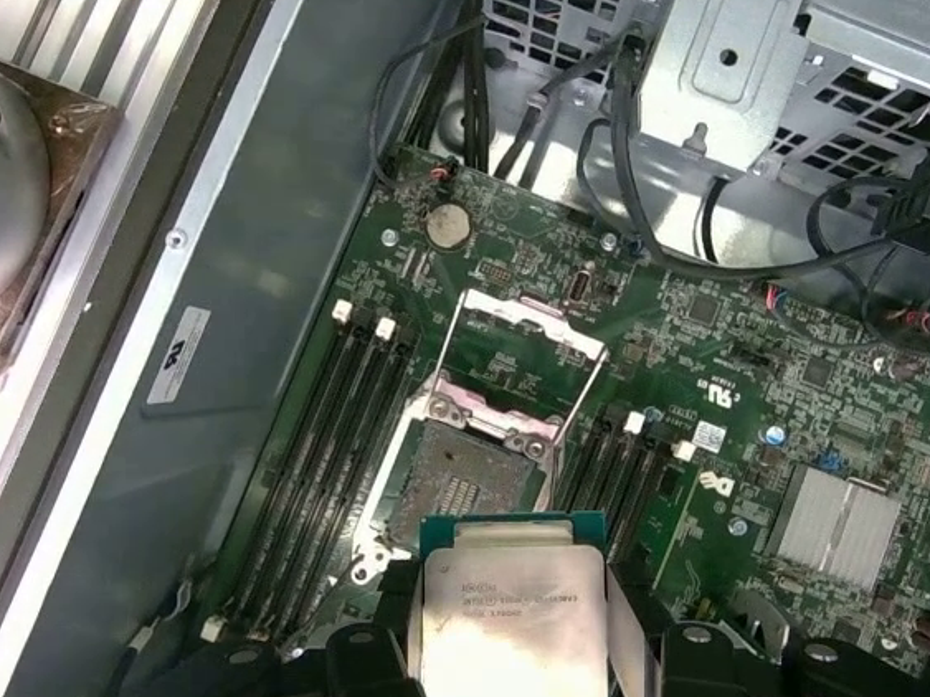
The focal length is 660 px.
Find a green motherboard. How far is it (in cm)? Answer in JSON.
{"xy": [744, 408], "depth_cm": 29.5}
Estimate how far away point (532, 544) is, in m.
0.16
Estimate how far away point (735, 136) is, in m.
0.22
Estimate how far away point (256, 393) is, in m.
0.27
